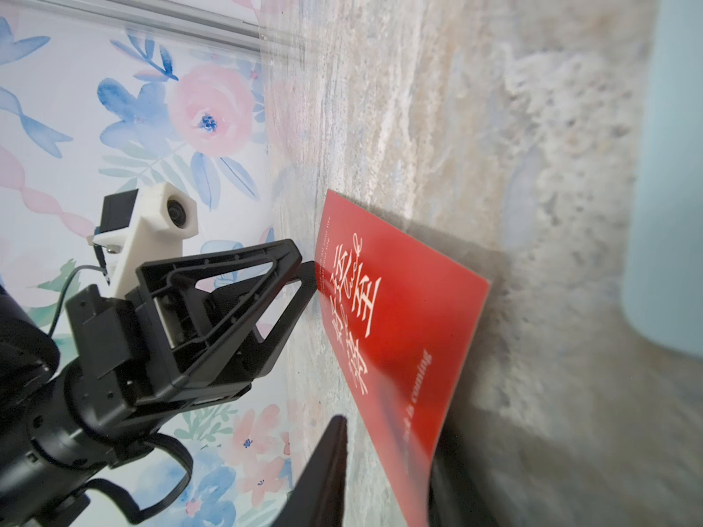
Find the left/right offset of the red card relative to the tips of the gripper.
Answer:
About 0.3 centimeters right, I think.
Forward distance along the gripper's axis, fingertips to the red card?
Answer:
Still 1.7 centimeters.
